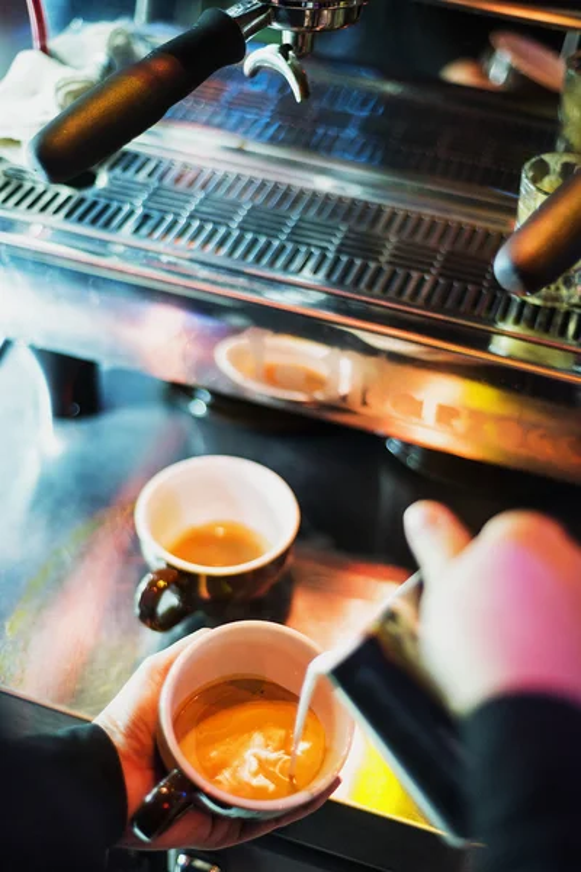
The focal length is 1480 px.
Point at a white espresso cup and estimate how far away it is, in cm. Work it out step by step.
Position in the image: (225, 664)
Edges: (153, 839), (298, 632)
Apparent span = √((298 - 153)² + (839 - 632)²) = 253 px
True span ≈ 12.1 cm
Depth = focal length · true span / apparent span = 1480 · 12.1 / 253 = 70.8 cm
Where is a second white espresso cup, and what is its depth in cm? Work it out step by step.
Position in the image: (202, 507)
Edges: (137, 614), (270, 470)
Apparent span = √((270 - 137)² + (614 - 470)²) = 196 px
True span ≈ 10.7 cm
Depth = focal length · true span / apparent span = 1480 · 10.7 / 196 = 80.8 cm
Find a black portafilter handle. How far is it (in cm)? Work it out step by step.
Position in the image: (135, 98)
Edges: (35, 169), (237, 25)
Apparent span = √((237 - 35)² + (169 - 25)²) = 248 px
True span ≈ 10.7 cm
Depth = focal length · true span / apparent span = 1480 · 10.7 / 248 = 63.9 cm
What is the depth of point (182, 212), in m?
0.80
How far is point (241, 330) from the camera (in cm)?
76.8
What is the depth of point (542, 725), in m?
0.61
